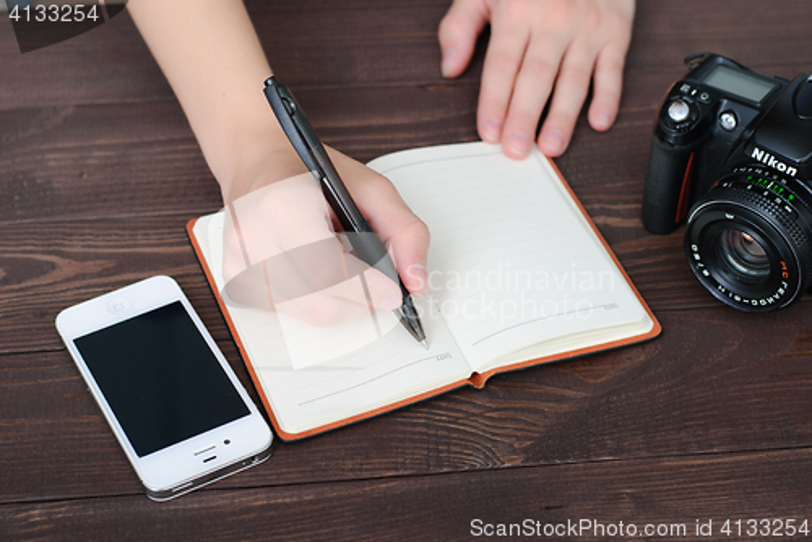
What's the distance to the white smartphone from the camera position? 481 millimetres.
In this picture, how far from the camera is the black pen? 464 millimetres.
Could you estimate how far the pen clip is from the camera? 451 millimetres.
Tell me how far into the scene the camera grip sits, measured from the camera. 526 millimetres.
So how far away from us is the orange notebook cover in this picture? 503 millimetres.
